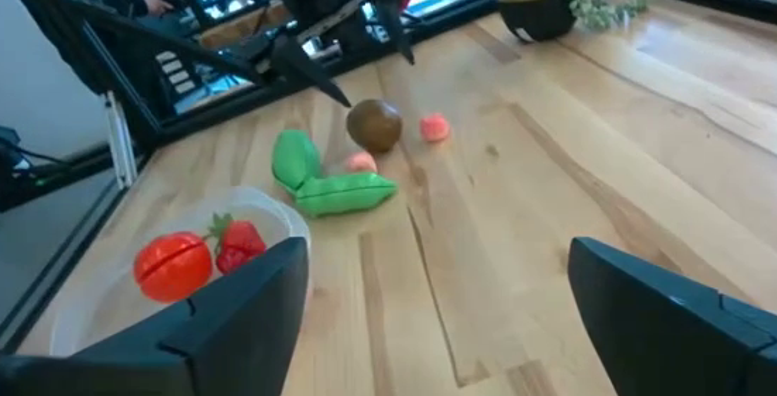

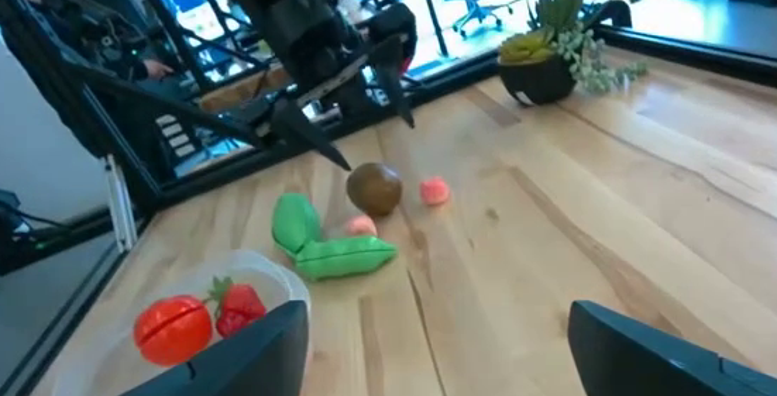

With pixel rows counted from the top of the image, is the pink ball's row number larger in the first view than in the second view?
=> No.
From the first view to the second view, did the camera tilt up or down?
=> Up.
